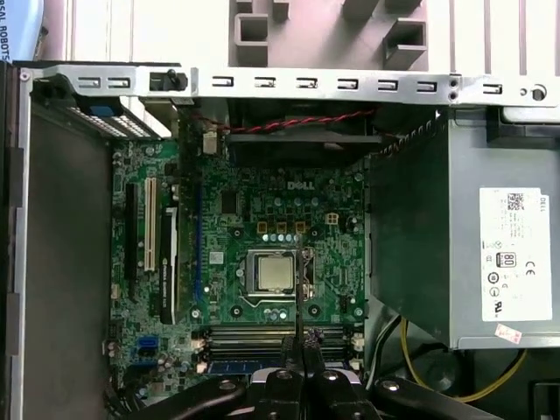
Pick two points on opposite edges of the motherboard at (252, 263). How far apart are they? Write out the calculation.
Actual size ≈ 24.3 cm
Edges: (112, 258), (364, 268)
Apparent size = √((364 − 112)² + (268 − 258)²) = 252 px
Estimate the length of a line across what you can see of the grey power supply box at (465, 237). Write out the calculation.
Actual size ≈ 13.9 cm
Edges: (465, 110), (465, 348)
Apparent size = 348 − 110 = 238 px
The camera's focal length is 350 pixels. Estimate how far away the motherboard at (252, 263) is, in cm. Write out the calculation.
Depth = focal length × actual size / apparent size = 350 × 24.3 / 252 = 33.8 cm
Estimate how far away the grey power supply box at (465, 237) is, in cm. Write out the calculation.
Depth = focal length × actual size / apparent size = 350 × 13.9 / 238 = 20.4 cm
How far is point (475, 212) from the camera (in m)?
0.202
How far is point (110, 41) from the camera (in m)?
0.346
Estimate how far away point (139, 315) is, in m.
0.328
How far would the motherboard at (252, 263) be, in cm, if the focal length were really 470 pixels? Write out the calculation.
Depth = focal length × actual size / apparent size = 470 × 24.3 / 252 = 45.3 cm
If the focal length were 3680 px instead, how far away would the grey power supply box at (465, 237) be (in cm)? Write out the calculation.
Depth = focal length × actual size / apparent size = 3680 × 13.9 / 238 = 214.9 cm
